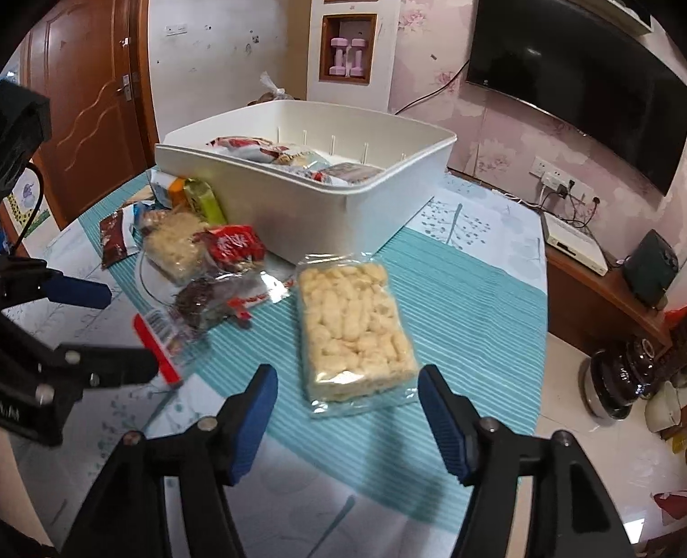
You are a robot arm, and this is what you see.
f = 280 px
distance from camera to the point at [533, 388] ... 152 millimeters
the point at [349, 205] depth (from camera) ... 155 millimeters
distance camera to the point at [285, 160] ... 306 millimeters
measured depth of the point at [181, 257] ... 198 millimeters
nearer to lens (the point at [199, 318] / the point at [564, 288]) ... the point at [199, 318]
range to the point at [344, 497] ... 109 millimeters
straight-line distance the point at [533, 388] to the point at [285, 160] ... 338 millimeters
